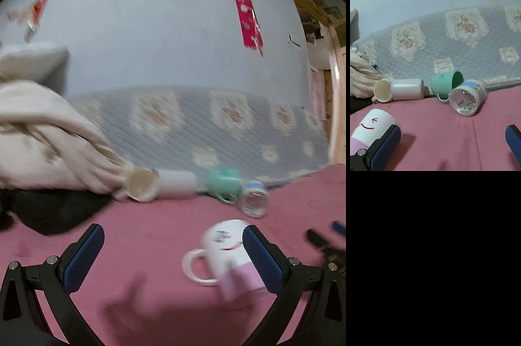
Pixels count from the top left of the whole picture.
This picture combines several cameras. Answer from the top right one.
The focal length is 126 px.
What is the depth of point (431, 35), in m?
0.535
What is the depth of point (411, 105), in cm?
38.5
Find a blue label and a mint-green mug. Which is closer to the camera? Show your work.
Blue label: at (469, 84), depth ≈ 33.7 cm
Mint-green mug: at (445, 81), depth ≈ 38.2 cm
Compare the depths: 33.7 < 38.2
Closer: blue label
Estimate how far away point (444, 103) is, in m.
0.379
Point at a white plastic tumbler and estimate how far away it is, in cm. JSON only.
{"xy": [408, 89], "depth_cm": 41.2}
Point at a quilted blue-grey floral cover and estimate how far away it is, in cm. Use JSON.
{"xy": [474, 37], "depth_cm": 51.8}
